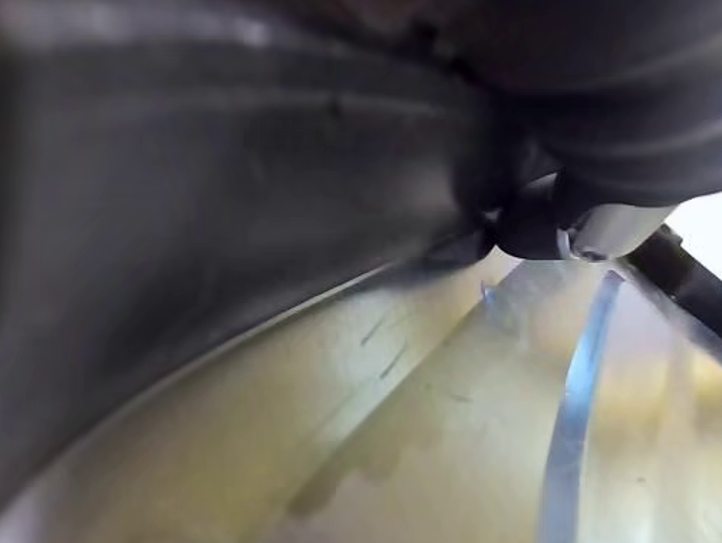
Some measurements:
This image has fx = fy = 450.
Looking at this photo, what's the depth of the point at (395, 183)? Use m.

0.083 meters

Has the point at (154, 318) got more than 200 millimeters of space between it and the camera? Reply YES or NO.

NO

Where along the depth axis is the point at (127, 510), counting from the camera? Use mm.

58 millimeters

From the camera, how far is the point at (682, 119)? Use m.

0.064 meters

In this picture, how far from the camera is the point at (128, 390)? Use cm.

6.6 centimeters

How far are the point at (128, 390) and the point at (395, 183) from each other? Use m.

0.056 meters

